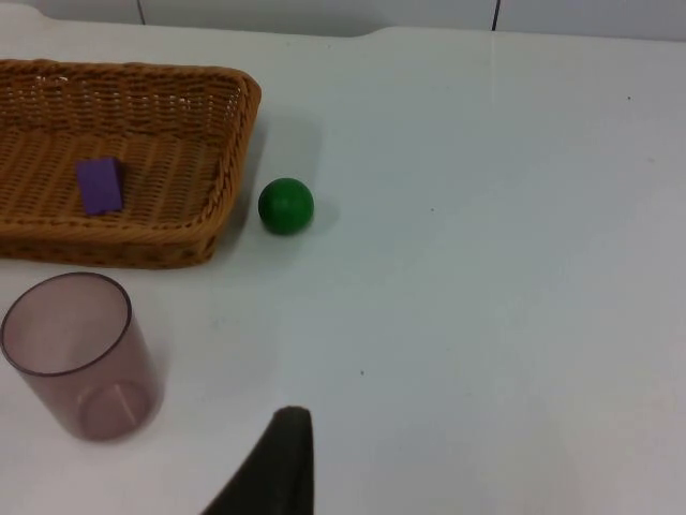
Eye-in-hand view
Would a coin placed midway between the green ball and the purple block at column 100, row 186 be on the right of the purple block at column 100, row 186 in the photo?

Yes

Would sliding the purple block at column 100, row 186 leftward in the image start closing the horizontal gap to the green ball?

No

